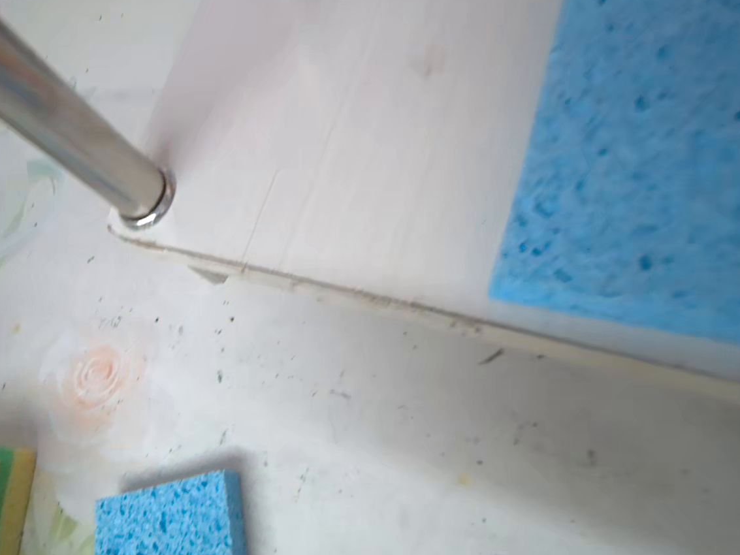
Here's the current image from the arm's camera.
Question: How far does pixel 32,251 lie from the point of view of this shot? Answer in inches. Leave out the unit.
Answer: 11.5

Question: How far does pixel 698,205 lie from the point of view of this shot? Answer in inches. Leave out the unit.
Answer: 5.1

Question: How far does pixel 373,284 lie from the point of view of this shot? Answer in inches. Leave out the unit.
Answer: 6.0

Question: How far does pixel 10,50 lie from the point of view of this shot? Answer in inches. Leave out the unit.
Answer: 4.8

